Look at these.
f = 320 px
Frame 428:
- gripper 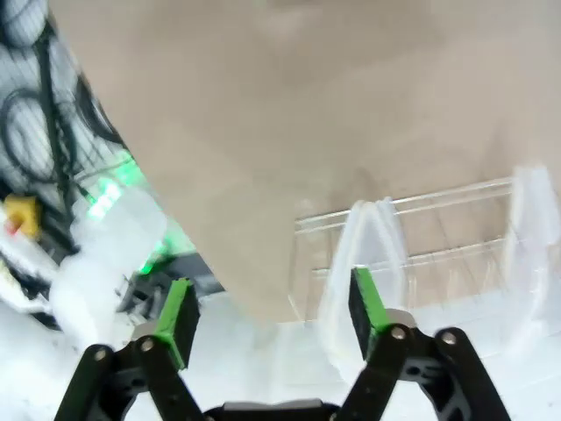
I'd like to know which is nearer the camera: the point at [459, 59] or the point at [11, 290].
point at [459, 59]
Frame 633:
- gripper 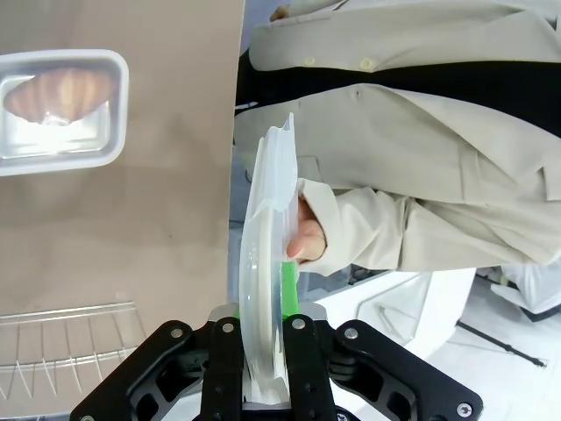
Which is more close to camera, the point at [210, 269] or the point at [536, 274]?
point at [210, 269]
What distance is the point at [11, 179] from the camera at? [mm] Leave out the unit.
293
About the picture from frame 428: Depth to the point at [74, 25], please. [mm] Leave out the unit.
224
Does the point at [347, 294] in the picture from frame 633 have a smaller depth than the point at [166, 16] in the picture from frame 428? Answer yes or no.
no
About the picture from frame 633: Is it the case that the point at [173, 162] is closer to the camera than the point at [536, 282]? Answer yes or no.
yes
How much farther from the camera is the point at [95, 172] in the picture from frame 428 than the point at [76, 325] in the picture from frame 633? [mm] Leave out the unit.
123
